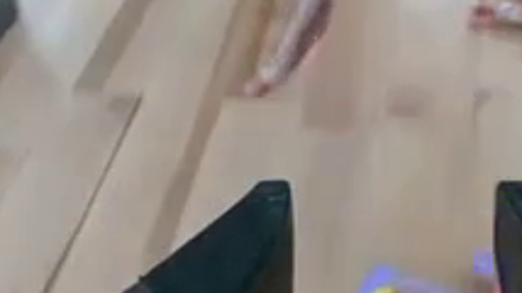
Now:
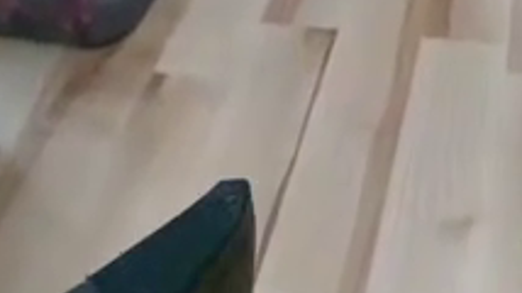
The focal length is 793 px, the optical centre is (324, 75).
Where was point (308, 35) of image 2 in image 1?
[114, 102]
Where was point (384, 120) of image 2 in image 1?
[178, 177]
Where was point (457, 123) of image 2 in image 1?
[247, 176]
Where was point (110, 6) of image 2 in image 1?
out of view
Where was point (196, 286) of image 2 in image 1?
on the gripper
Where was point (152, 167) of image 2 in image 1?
out of view
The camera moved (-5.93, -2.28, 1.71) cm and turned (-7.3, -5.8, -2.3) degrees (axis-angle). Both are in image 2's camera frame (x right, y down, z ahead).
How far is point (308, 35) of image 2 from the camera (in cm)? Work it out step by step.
Same point in image 1: (114, 102)
Lens distortion: small
With the camera's turn undone = (114, 102) rotated by (7.3, 5.8, 2.3) degrees = (198, -6)
Shift in x = 198 - 308 = -110 px
Pixels from centre = 198 - 324 = -126 px
Depth = (focal length · move right - pixels from centre · move ahead) / shift = (793 · (-5.93) - (-126) · 1.71) / (-110) = (-4702.49 - (-215.46)) / (-110) = -4487.03 / (-110) = 40.8 cm
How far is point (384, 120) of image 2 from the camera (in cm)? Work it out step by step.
Same point in image 1: (178, 177)
Lens distortion: small
With the camera's turn undone = (178, 177) rotated by (7.3, 5.8, 2.3) degrees = (259, 70)
Shift in x = 259 - 384 = -125 px
Pixels from centre = 259 - 324 = -65 px
Depth = (focal length · move right - pixels from centre · move ahead) / shift = (793 · (-5.93) - (-65) · 1.71) / (-125) = (-4702.49 - (-111.15)) / (-125) = -4591.34 / (-125) = 36.7 cm
